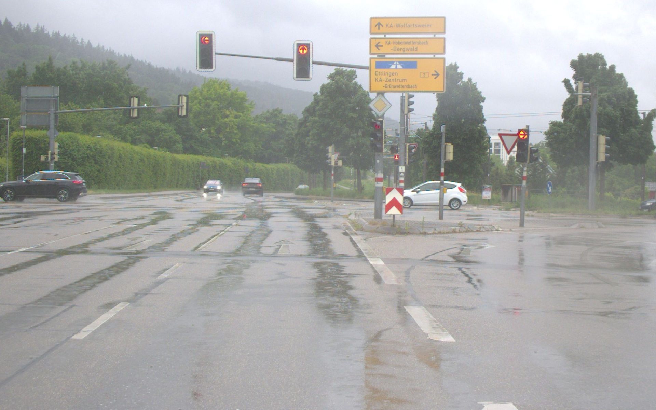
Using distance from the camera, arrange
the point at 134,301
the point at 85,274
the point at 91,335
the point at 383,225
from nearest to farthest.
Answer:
the point at 91,335 → the point at 134,301 → the point at 85,274 → the point at 383,225

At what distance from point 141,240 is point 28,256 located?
16.9ft

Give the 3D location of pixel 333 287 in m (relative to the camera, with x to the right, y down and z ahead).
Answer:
(0.21, 2.43, 33.00)

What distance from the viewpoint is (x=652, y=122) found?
7192 cm

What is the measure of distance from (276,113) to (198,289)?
25.0 metres

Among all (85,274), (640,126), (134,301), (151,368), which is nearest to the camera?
(151,368)

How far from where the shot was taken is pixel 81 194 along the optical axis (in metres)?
61.6

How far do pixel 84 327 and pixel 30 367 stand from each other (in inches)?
98.7

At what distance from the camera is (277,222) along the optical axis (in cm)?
4022

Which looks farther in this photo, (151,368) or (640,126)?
(640,126)

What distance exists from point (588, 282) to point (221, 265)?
5.96 metres

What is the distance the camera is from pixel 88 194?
61.6 m

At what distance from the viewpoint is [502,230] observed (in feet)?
119

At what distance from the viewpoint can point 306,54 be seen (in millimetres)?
39943

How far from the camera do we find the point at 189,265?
19.0m

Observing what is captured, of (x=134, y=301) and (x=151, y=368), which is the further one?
(x=134, y=301)

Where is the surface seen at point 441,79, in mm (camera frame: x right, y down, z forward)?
(3920, -4084, 39769)

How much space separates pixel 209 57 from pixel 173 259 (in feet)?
66.5

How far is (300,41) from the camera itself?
40073mm

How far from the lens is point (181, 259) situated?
67.9ft

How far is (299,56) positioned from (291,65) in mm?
422

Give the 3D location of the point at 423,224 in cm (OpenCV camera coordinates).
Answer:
(274, 67, 3285)
